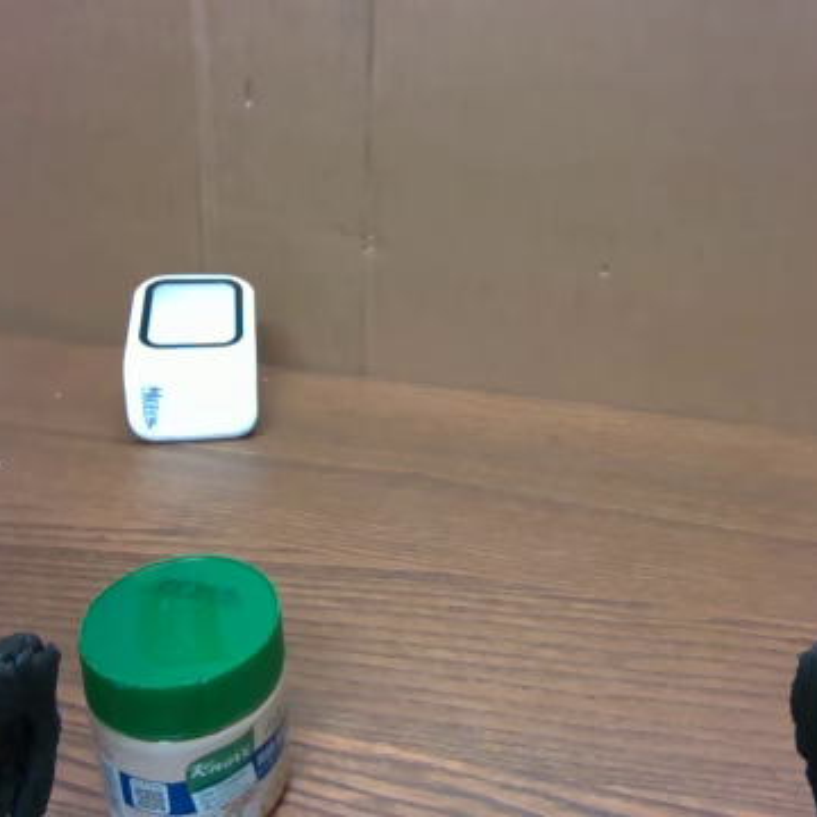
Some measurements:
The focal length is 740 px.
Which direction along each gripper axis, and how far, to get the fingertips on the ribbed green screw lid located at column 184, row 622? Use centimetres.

8.7 centimetres to the left, 9.8 centimetres down, 12.2 centimetres forward

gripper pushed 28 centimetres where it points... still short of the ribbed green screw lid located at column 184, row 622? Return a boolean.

false

